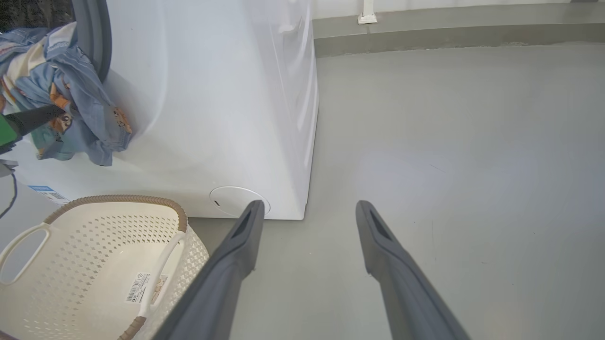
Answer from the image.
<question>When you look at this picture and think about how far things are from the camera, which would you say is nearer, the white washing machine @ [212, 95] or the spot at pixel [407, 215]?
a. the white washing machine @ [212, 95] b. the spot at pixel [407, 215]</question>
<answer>a.</answer>
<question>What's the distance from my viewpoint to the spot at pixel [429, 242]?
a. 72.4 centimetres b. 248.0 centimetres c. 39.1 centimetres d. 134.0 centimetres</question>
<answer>c.</answer>
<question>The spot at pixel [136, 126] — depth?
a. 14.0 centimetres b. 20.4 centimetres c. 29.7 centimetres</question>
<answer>c.</answer>
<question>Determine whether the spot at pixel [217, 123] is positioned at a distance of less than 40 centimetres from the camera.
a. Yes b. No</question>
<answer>a.</answer>
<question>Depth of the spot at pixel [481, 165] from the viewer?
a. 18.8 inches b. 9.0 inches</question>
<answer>a.</answer>
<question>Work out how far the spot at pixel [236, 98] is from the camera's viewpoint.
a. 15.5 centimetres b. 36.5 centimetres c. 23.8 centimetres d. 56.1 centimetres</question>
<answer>c.</answer>
